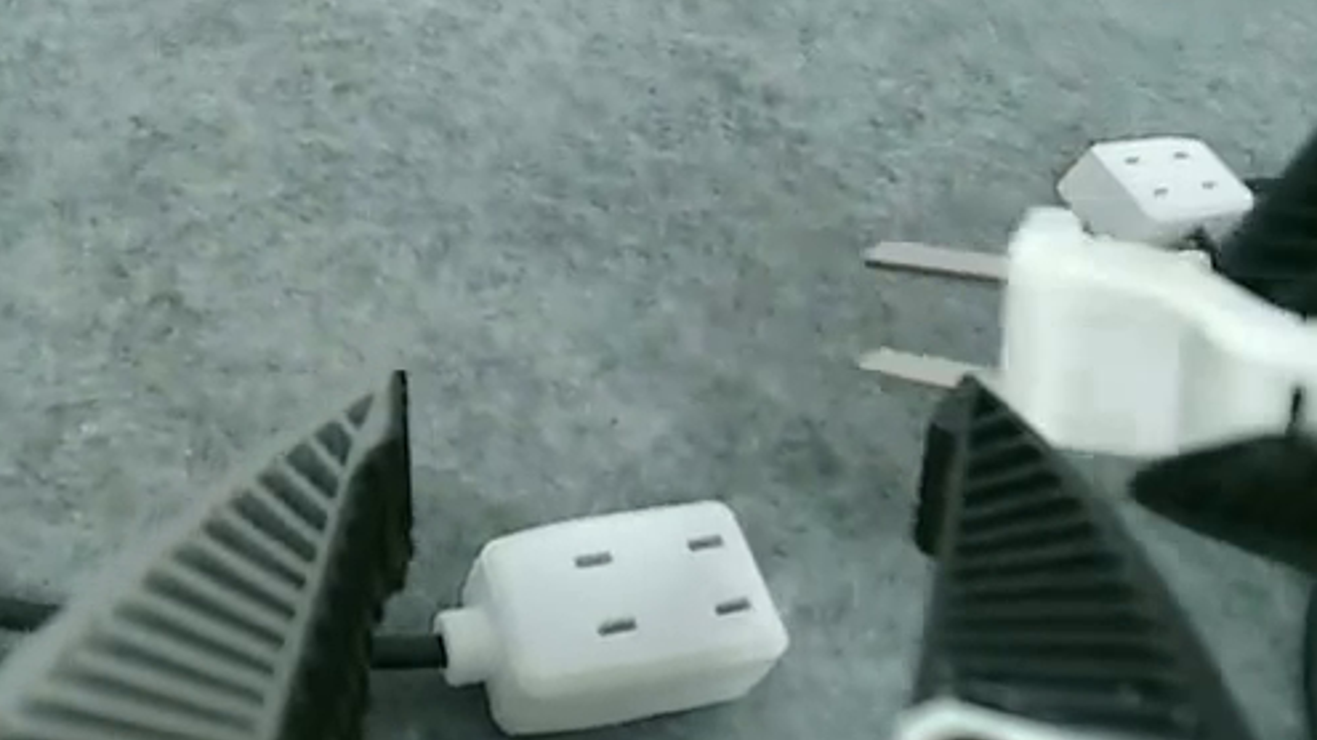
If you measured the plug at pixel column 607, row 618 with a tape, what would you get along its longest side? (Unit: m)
0.055 m.
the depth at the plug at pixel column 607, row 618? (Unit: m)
0.193 m.
